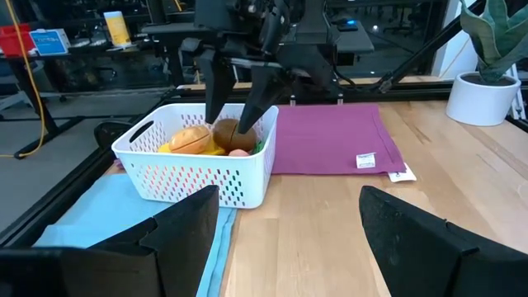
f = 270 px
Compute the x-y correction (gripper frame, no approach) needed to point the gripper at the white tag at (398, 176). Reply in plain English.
The alignment correction needed for the white tag at (398, 176) in the end effector's frame is 17.1 centimeters right and 10.3 centimeters down.

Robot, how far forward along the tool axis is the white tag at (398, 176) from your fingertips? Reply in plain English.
The remaining forward travel before the fingers are even with the white tag at (398, 176) is 23.7 centimeters.

